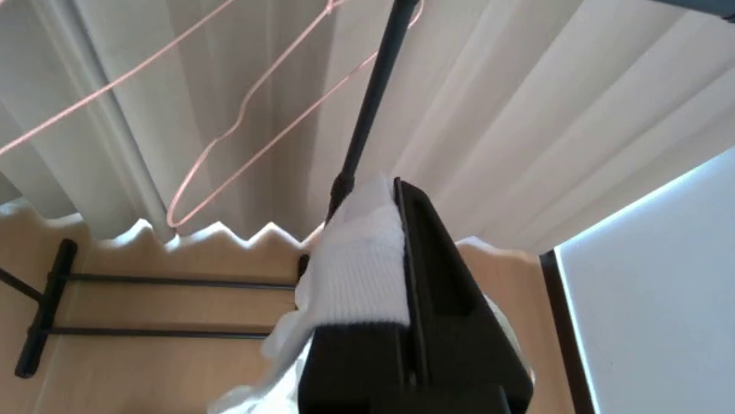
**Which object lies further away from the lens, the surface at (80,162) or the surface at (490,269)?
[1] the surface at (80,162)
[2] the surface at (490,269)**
2

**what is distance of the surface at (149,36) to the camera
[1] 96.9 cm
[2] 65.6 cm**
2

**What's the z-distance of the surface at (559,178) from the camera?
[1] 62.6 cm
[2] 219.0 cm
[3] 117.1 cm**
3

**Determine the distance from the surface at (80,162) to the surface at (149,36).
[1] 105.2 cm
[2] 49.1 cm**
2

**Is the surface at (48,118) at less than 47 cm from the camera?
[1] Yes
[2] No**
2

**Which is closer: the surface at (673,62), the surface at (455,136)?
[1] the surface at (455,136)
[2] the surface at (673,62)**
2

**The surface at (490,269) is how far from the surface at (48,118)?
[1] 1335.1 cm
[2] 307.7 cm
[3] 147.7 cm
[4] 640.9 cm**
3

